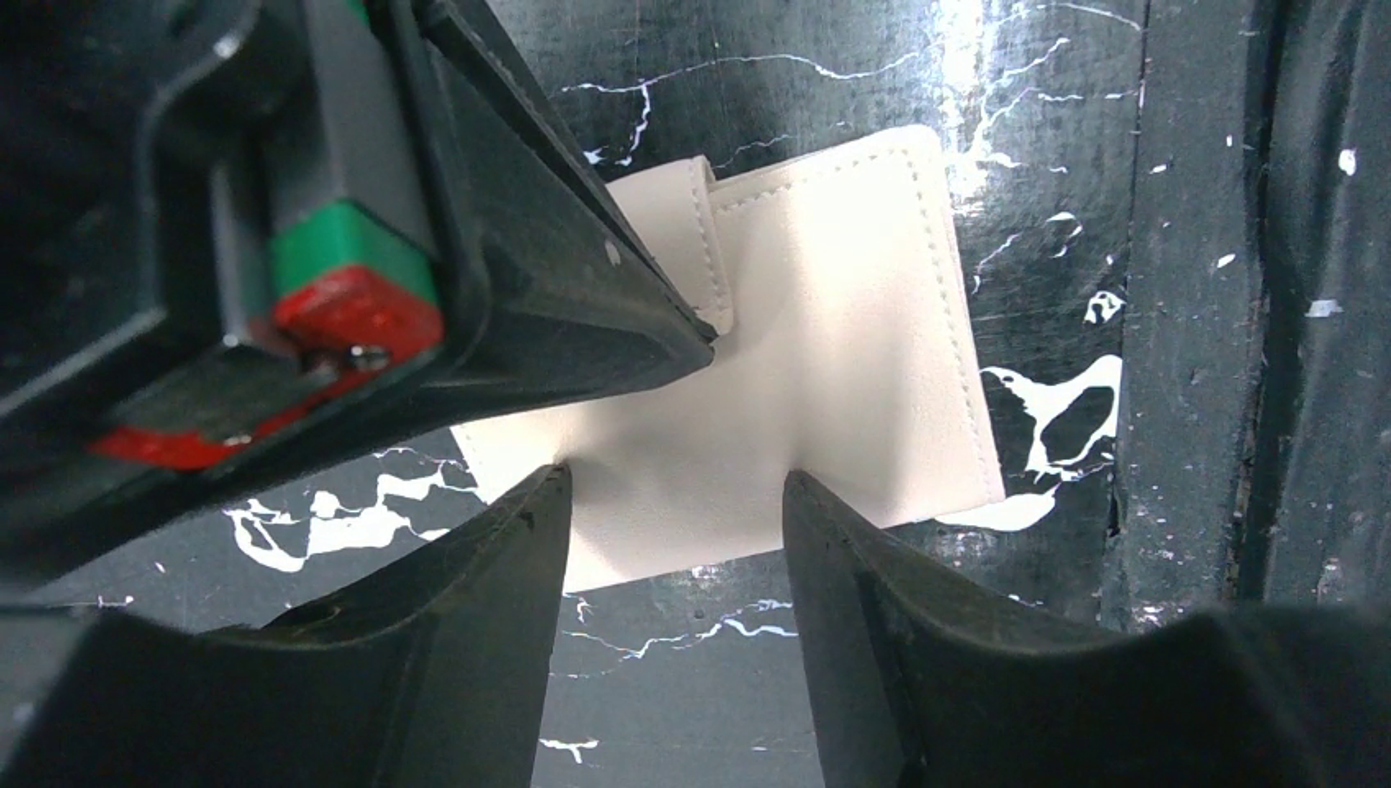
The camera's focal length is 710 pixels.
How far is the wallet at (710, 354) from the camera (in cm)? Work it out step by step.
Physical size ≈ 8.1 cm
Endpoints: (670, 164), (752, 554)
Apparent size = √((752 − 670)² + (554 − 164)²) = 399 px
Depth = focal length × physical size / apparent size = 710 × 8.1 / 399 = 14.4 cm
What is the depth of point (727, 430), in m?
0.141
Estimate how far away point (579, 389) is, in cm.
11.0
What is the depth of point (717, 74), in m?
0.136
